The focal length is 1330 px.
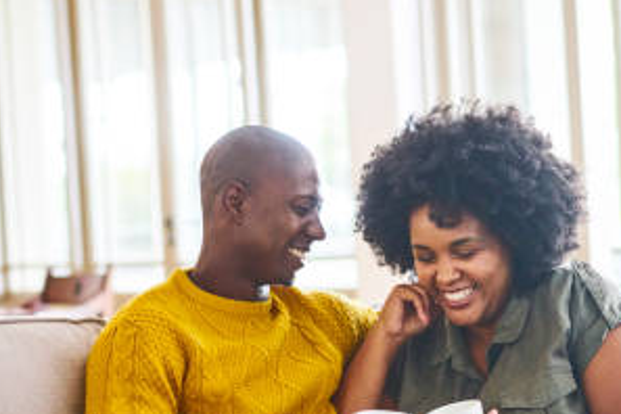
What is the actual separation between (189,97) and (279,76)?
0.49 meters

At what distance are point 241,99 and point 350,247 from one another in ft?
2.64

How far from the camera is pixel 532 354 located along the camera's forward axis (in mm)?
1919

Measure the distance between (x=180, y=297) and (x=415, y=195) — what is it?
1.32 ft

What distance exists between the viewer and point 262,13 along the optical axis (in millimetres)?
5473

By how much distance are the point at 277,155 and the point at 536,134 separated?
42 centimetres

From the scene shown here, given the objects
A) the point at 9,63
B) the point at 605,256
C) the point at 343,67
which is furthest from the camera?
the point at 9,63

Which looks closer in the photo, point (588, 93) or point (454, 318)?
point (454, 318)

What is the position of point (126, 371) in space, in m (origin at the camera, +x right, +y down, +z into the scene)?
(-0.25, 0.22, 1.80)

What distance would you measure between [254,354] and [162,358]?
0.53ft

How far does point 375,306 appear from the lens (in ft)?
8.10

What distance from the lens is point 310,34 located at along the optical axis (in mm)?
5668

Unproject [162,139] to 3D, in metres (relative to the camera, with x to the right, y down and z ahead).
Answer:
(-0.66, -0.30, 5.88)

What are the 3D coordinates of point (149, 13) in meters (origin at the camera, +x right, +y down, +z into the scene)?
(-0.71, -0.85, 5.88)

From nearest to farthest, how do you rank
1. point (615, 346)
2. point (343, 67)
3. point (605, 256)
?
point (615, 346) < point (605, 256) < point (343, 67)

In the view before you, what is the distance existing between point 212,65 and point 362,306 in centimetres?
359

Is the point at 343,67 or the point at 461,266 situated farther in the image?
the point at 343,67

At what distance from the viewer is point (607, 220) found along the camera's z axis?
4.34 m

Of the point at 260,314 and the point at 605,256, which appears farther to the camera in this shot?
the point at 605,256

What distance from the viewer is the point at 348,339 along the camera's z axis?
6.97ft

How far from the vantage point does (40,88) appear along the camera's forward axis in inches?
255

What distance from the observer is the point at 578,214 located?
2102mm

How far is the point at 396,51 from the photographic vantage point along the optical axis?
4677 millimetres
